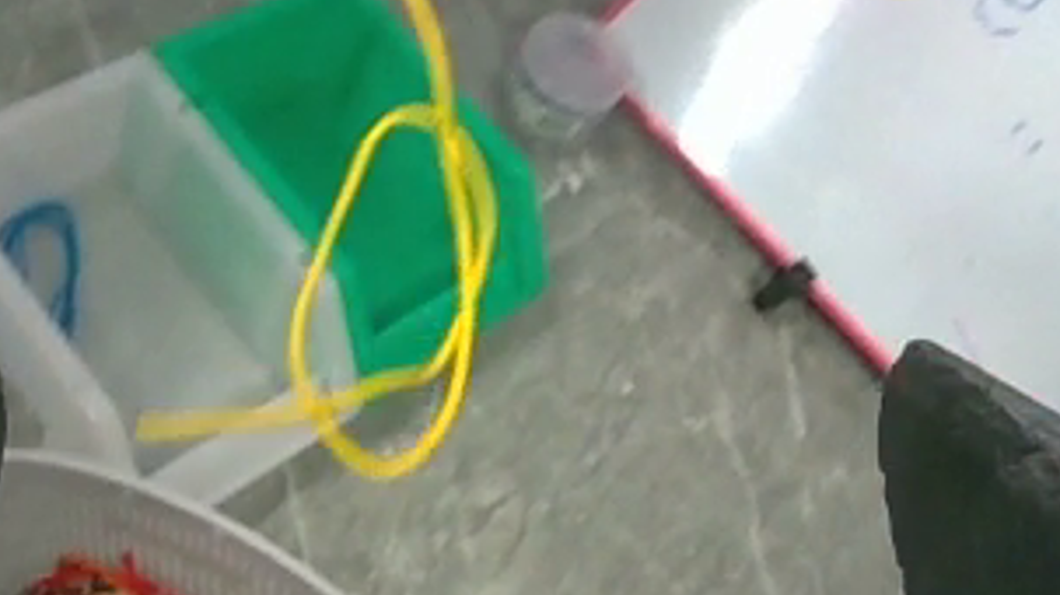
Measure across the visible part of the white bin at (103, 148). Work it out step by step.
Real size: about 18.5 cm
Edges: (4, 112), (268, 470)
Size in the image = sqrt((268 - 4)^2 + (470 - 112)^2) = 445 px
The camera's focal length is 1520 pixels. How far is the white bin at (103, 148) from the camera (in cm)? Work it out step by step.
Distance from the camera = focal length * real size / size in the image = 1520 * 18.5 / 445 = 63.2 cm
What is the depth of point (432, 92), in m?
0.73
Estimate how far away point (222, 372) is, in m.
0.68
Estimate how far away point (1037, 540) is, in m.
0.10
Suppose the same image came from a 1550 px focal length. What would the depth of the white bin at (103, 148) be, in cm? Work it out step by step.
Distance from the camera = focal length * real size / size in the image = 1550 * 18.5 / 445 = 64.4 cm
